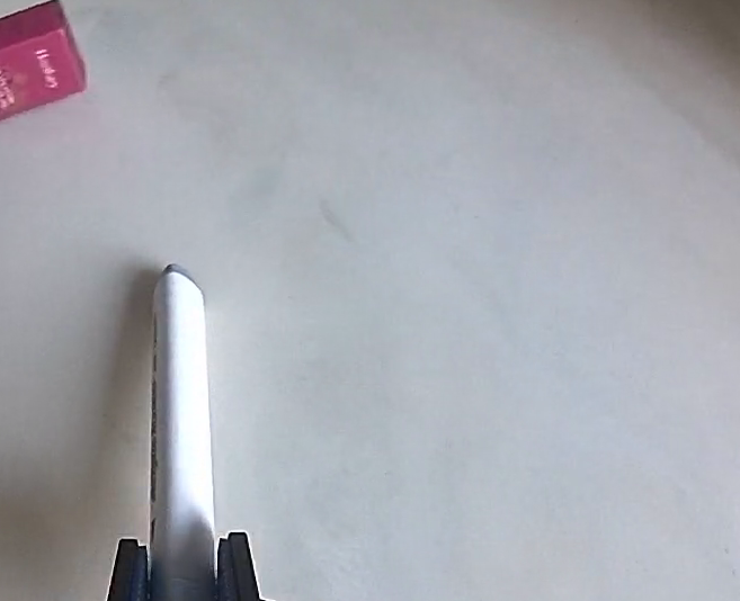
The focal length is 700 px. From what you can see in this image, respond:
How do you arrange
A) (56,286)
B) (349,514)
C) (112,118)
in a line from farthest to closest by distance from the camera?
(112,118) → (56,286) → (349,514)

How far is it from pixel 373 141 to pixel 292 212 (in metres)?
0.043

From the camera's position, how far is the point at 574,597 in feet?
0.469

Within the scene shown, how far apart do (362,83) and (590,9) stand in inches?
5.50

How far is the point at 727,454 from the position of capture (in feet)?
0.552

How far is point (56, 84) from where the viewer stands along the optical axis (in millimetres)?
215

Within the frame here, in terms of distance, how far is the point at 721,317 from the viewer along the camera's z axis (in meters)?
0.195

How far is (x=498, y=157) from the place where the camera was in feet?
0.745

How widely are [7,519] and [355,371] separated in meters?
0.093

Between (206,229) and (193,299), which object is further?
(206,229)

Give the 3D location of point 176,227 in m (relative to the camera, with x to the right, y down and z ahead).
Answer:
(-0.057, -0.022, 0.198)

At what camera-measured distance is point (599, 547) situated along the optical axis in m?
0.151

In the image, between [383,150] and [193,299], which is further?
[383,150]

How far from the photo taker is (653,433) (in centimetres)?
17.0

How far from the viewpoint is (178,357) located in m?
0.153

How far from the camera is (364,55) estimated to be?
0.848 feet

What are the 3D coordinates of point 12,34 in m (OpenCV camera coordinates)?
(-0.113, -0.095, 0.199)

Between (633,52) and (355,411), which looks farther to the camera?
(633,52)

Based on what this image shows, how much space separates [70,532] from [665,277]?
183 mm

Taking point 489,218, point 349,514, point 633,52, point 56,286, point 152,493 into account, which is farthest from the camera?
point 633,52

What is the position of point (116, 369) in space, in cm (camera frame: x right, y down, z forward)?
(-6.5, 1.7, 16.8)

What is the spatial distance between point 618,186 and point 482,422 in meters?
0.107
